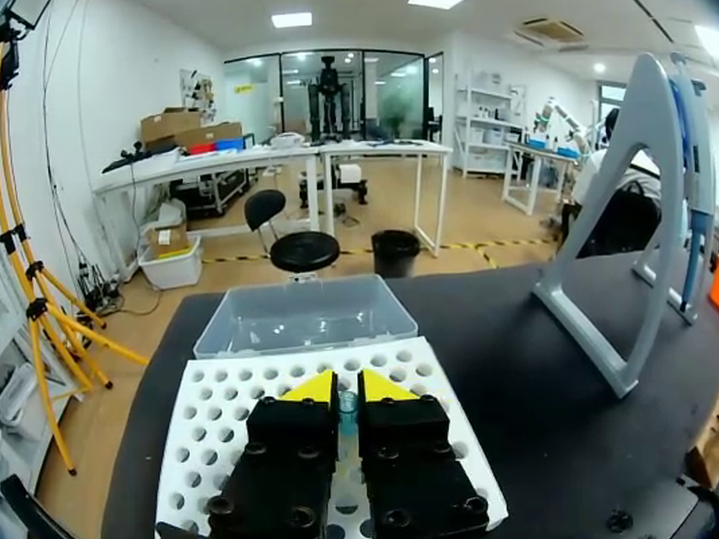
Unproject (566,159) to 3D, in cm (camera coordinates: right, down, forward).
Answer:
(222.4, -115.5, 228.8)

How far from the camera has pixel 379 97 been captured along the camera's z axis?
4936 mm

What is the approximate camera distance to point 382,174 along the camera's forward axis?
4114 millimetres

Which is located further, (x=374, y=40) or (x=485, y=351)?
(x=374, y=40)

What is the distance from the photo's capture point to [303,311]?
23.8 cm

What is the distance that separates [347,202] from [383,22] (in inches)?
134.24

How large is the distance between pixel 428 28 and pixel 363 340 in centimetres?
547.0

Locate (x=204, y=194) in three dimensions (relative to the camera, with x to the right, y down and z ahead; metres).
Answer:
(-1.537, -0.752, 2.485)

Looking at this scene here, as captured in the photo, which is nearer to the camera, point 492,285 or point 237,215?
point 492,285

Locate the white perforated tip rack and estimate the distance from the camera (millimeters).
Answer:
(225,428), 95 millimeters

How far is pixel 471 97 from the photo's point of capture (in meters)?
3.683

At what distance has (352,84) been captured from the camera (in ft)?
15.478

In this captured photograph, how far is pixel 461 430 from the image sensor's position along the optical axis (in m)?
0.100

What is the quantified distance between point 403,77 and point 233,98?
11.235ft

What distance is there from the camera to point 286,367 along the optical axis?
0.417 feet

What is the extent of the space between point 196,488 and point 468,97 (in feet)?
15.506

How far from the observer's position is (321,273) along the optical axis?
1777 mm

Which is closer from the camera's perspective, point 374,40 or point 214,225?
point 214,225
